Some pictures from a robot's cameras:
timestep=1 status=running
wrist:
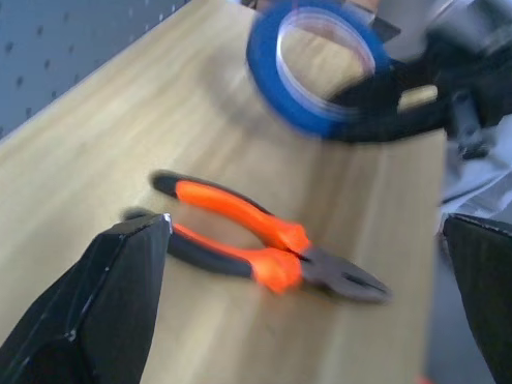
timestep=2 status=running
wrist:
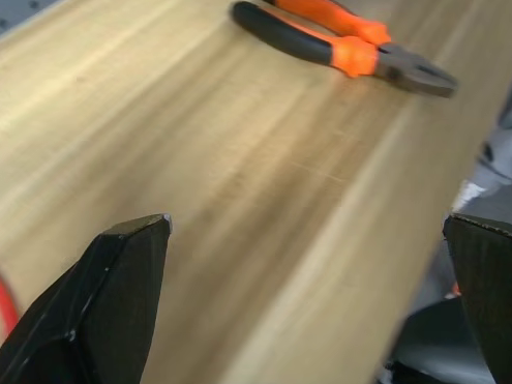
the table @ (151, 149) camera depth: 22.5 centimeters.
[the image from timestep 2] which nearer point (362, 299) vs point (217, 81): Point (362, 299).
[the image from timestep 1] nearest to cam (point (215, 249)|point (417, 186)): Point (215, 249).
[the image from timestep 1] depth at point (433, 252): 26.9 centimeters.
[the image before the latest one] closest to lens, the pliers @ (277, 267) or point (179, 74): The pliers @ (277, 267).
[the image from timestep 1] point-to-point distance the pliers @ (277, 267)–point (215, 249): 3.5 centimeters.
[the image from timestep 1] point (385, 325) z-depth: 23.1 centimeters.
